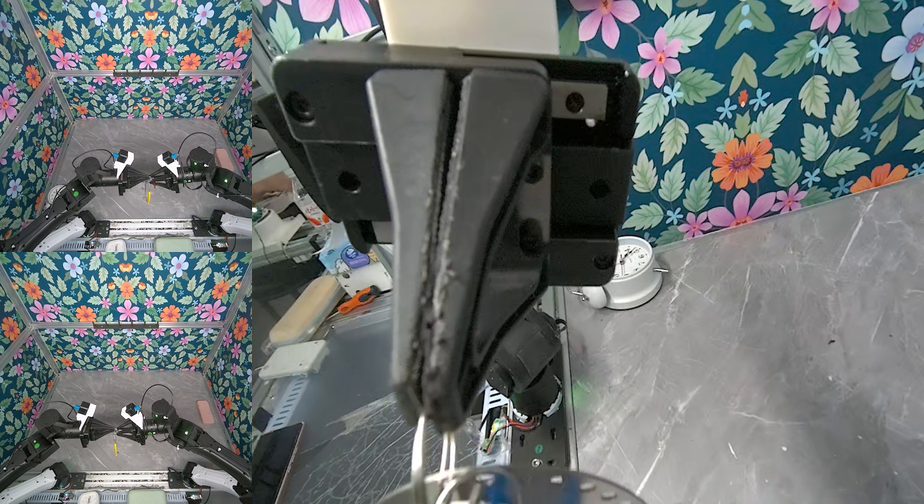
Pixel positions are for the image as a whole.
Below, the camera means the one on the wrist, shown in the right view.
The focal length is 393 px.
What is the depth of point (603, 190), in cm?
13.5
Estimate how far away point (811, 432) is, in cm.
41.8
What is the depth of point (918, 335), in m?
0.462
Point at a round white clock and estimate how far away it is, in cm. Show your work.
Location: (633, 271)
Endpoints: (600, 309), (652, 250)
Apparent size = √((652 − 600)² + (309 − 250)²) = 79 px
Actual size ≈ 11.7 cm
Depth = focal length × actual size ÷ apparent size = 393 × 11.7 ÷ 79 = 58.2 cm
